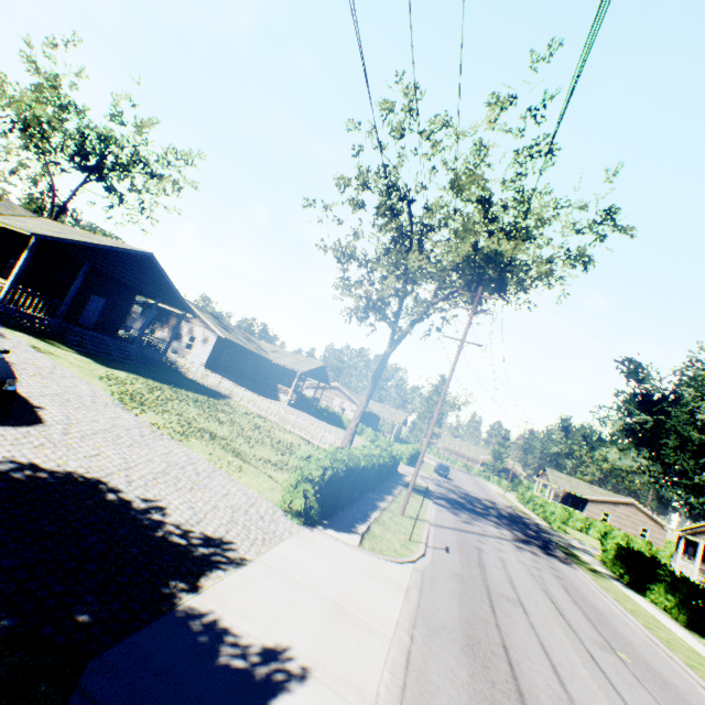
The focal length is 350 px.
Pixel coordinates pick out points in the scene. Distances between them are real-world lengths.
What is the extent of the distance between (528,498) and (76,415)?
51356 millimetres

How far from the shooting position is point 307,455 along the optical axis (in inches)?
458

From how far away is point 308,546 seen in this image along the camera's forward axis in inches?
372

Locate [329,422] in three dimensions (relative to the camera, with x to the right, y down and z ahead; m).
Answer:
(-3.14, 9.73, 49.03)

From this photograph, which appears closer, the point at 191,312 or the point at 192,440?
the point at 192,440

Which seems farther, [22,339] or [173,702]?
[22,339]

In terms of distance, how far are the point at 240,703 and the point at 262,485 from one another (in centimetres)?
843

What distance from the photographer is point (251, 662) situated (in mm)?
4953

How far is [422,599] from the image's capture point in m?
8.99

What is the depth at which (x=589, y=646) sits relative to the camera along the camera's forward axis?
34.0ft

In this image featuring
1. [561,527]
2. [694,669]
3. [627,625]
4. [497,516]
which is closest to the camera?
[694,669]

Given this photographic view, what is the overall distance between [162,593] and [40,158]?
4875 cm

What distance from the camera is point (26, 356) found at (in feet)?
44.6

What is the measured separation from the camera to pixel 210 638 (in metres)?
5.13

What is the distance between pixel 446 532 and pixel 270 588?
499 inches

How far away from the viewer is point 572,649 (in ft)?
31.7

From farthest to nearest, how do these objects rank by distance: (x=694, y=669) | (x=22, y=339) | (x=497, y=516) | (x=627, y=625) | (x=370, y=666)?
(x=497, y=516), (x=22, y=339), (x=627, y=625), (x=694, y=669), (x=370, y=666)

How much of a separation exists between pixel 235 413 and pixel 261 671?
1857 cm

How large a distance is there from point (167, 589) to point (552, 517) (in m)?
42.6

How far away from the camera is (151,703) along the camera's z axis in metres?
3.91

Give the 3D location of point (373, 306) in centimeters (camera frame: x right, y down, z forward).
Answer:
(134, -285, 2194)

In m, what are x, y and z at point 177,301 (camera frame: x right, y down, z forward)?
(-12.30, -3.61, 24.83)
